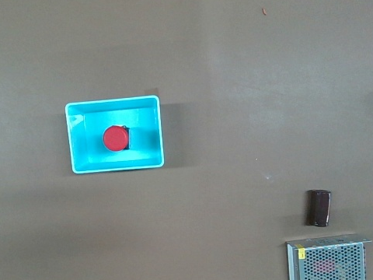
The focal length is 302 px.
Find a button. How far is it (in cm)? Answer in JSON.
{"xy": [117, 137], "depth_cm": 45.3}
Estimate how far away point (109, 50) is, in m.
0.51
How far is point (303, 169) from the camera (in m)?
0.53
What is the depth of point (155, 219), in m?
0.55
